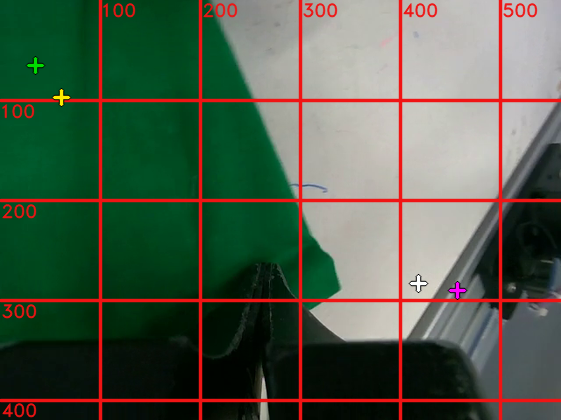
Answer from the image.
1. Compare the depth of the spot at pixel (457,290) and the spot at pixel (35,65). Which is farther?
the spot at pixel (457,290)
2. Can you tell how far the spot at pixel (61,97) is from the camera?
11.1 centimeters
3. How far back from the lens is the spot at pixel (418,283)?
23.8 centimeters
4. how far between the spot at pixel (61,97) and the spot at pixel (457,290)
27.7 centimeters
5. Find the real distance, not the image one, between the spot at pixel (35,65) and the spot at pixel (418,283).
23.6 centimeters
